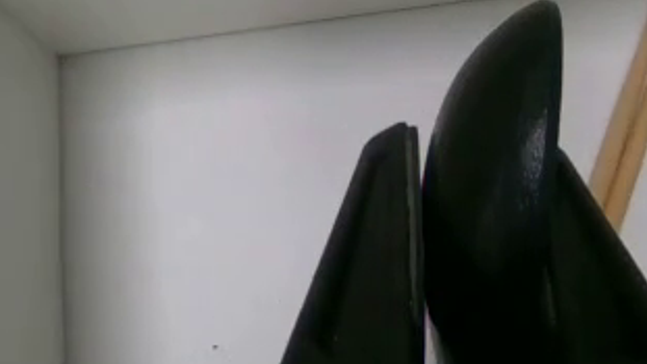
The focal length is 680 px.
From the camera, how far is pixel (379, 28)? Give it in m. 0.238 meters
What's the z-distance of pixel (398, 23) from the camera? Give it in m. 0.238 meters
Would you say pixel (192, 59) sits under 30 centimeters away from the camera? yes
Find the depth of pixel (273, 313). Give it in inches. 8.7 inches
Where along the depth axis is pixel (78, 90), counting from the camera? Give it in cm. 24.4 centimeters
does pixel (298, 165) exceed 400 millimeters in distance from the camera no
